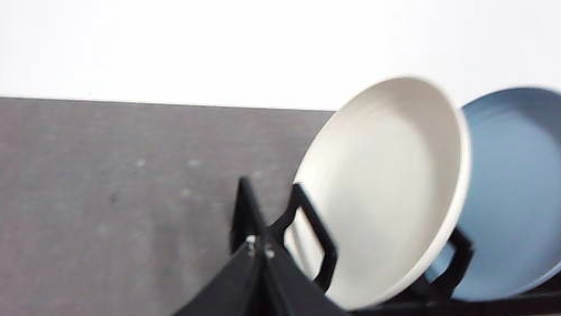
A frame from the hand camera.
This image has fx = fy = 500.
Relative to my fingers, the plate @ (383, 174) is on my right.
For the fingertips to be even with the plate @ (383, 174), the arm must advance 30.0 cm.
